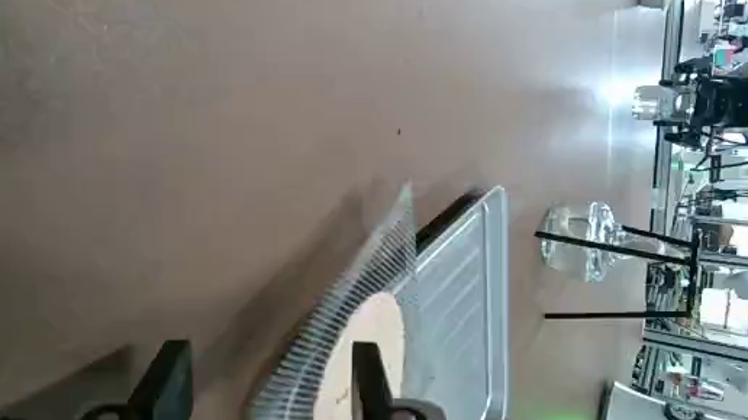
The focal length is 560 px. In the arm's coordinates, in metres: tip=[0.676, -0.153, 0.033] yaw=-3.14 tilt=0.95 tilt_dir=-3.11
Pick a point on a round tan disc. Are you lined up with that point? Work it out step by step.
Round tan disc: pixel (377, 323)
Where the gripper would land if lowered straight down: (195, 342)
Gap right in the image: about 0.093 m
Gap up in the image: about -0.017 m (measured in the arm's xy plane; from this camera angle, the point appears above the landing spot)
Image right, in the arm's axes = (cos(yaw), sin(yaw)) = (cos(-3.14), sin(-3.14)) = (-1.000, -0.002)
Image up, in the arm's axes = (-sin(yaw), cos(yaw)) = (0.002, -1.000)
Move = gap right * image right + gap up * image up = 0.093 * (-1.000, -0.002) + (-0.017) * (0.002, -1.000) = (-0.093, 0.017) m
Target = tip + move = (0.676, -0.153) + (-0.093, 0.017) = (0.583, -0.136) m
Length of the move = sqrt((-0.093)^2 + 0.017^2) = 0.095 m
Lined up (within 0.02 m)? 0.095 >= 0.02, so no
